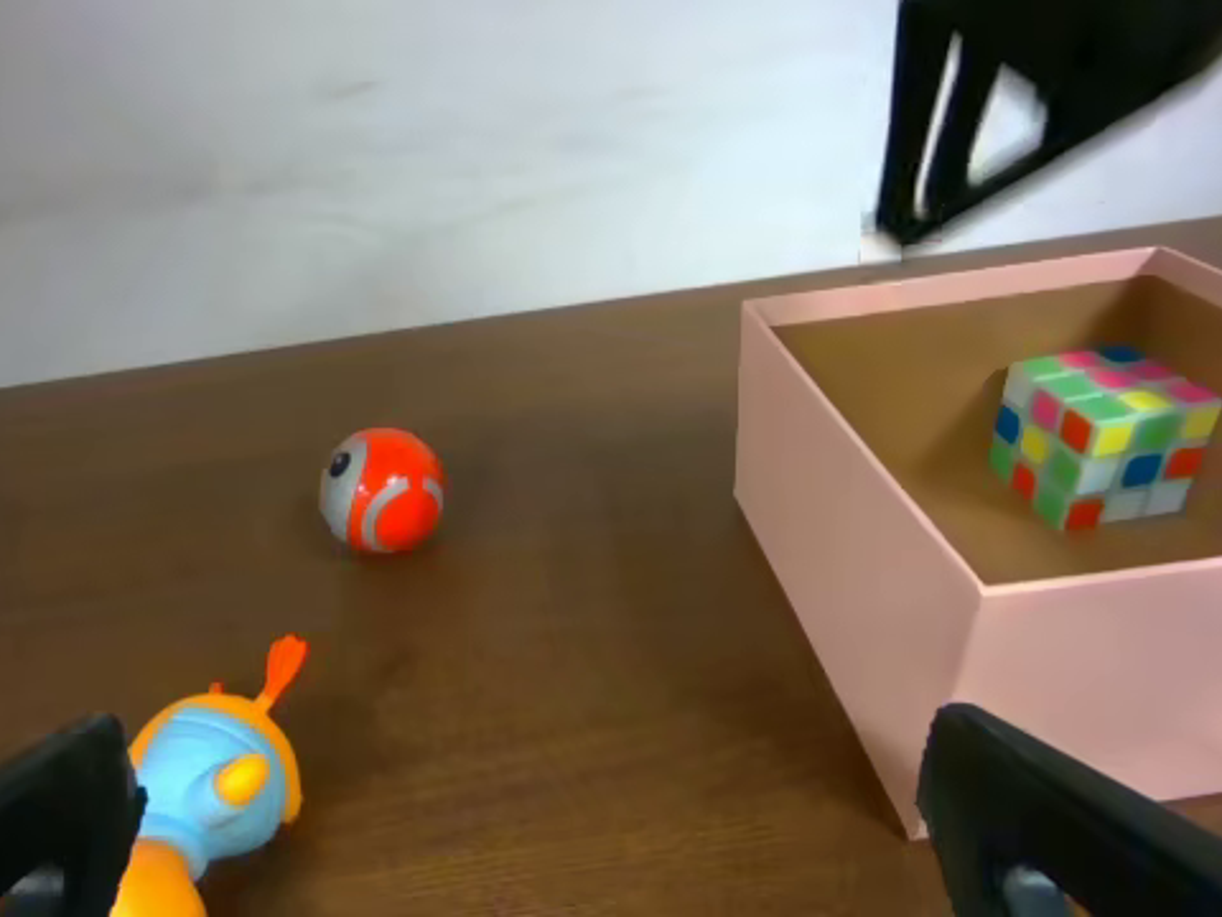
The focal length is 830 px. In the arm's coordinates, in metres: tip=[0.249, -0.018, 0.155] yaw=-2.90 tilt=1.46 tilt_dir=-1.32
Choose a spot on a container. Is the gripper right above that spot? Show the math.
Container: at (841, 561)
Spot straight below the gripper: below the image
Offset right in the image ≈ 0.095 m
Offset up in the image ≈ 0.162 m
Image right, in the arm's axes = (cos(yaw), sin(yaw)) = (cos(-2.90), sin(-2.90)) = (-0.971, -0.239)
Image up, in the arm's axes = (-sin(yaw), cos(yaw)) = (0.239, -0.971)
Move = offset right × image right + offset up × image up = 0.095 × (-0.971, -0.239) + 0.162 × (0.239, -0.971) = (-0.054, -0.180) m
Goal = tip + move = (0.249, -0.018) + (-0.054, -0.180) = (0.195, -0.198) m
Length of the move = √((-0.054)² + (-0.180)²) = 0.188 m
Lined up (within 0.02 m)? 0.188 ≥ 0.02, so no
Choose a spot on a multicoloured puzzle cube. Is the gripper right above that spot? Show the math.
Multicoloured puzzle cube: at (1108, 434)
Spot straight below the gripper: below the image
Offset right in the image ≈ 0.221 m
Offset up in the image ≈ 0.224 m
Image right, in the arm's axes = (cos(yaw), sin(yaw)) = (cos(-2.90), sin(-2.90)) = (-0.971, -0.239)
Image up, in the arm's axes = (-sin(yaw), cos(yaw)) = (0.239, -0.971)
Move = offset right × image right + offset up × image up = 0.221 × (-0.971, -0.239) + 0.224 × (0.239, -0.971) = (-0.161, -0.270) m
Goal = tip + move = (0.249, -0.018) + (-0.161, -0.270) = (0.088, -0.288) m
Length of the move = √((-0.161)² + (-0.270)²) = 0.314 m
Lined up (within 0.02 m)? 0.314 ≥ 0.02, so no
